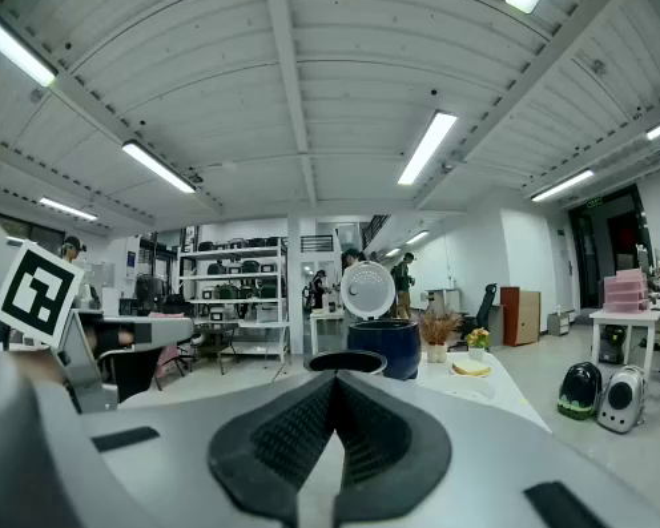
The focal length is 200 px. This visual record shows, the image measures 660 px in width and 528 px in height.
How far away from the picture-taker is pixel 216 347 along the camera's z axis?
8.037 ft

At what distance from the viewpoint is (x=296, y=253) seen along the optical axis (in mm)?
3694

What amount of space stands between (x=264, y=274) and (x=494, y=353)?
376.9 cm

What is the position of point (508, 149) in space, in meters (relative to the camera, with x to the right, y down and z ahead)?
(2.408, -1.603, 1.958)

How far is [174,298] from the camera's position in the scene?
2.823 metres

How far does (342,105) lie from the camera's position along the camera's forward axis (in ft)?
5.621

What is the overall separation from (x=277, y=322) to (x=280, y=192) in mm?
2209

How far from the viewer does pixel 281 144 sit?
7.318 feet

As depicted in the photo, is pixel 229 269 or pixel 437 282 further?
pixel 437 282

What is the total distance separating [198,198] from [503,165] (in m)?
4.929

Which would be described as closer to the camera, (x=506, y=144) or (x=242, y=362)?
(x=506, y=144)

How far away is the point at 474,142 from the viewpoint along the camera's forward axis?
184.7cm

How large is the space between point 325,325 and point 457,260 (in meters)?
3.224

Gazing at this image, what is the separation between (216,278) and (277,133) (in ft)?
8.128

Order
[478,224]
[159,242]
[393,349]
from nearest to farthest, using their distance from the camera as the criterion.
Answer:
1. [393,349]
2. [478,224]
3. [159,242]

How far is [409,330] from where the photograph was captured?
2.060 feet

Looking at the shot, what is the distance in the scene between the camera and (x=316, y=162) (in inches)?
104.52

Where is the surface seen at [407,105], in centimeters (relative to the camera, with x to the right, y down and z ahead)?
(76.0, -160.3, 164.8)

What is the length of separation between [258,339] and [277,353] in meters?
0.837

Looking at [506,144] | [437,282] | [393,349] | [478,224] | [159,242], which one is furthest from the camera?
[159,242]

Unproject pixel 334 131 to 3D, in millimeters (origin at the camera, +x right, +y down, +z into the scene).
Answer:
(42, -1517, 2067)

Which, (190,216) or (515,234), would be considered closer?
(515,234)

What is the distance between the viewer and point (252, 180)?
2.954 meters
